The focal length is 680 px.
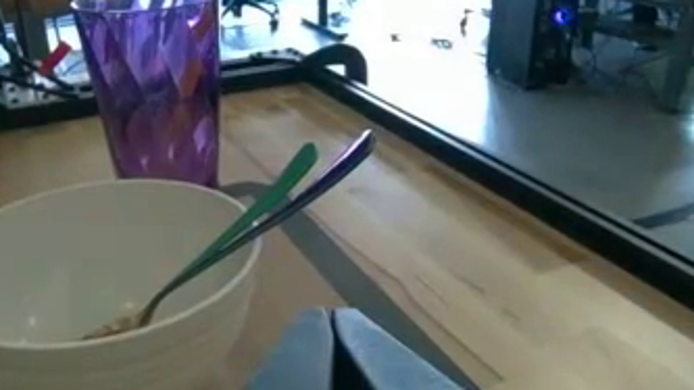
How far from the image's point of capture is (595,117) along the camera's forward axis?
10.225 ft

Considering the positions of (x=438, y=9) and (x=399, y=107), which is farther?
(x=438, y=9)

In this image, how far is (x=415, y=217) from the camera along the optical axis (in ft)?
1.59

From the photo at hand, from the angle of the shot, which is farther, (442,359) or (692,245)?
(692,245)

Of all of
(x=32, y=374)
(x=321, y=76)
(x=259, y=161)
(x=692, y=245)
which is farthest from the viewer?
(x=692, y=245)

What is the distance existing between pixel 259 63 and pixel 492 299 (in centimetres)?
49.4

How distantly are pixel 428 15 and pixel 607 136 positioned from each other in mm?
1921

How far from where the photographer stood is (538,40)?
11.186ft

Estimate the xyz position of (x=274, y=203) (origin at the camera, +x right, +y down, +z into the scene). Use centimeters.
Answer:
(-3.3, 0.4, 29.9)

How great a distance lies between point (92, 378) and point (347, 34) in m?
4.35

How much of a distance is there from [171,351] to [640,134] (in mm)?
2977

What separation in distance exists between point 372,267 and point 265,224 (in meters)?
0.14

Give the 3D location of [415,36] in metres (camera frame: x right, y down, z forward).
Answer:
(0.417, -0.995, 4.382)

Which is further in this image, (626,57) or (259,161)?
(626,57)

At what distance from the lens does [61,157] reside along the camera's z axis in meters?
0.59

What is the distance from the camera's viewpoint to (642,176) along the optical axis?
256.1cm

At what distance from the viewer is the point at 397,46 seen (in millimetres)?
4276

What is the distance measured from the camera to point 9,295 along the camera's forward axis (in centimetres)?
31.6

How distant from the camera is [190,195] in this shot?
1.156 ft

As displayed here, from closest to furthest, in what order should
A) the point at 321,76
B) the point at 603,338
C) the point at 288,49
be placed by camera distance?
the point at 603,338 → the point at 321,76 → the point at 288,49

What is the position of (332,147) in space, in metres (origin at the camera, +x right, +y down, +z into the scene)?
(-0.015, -0.042, 0.609)

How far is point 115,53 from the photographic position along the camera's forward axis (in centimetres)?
38.2

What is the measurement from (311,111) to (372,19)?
13.460ft
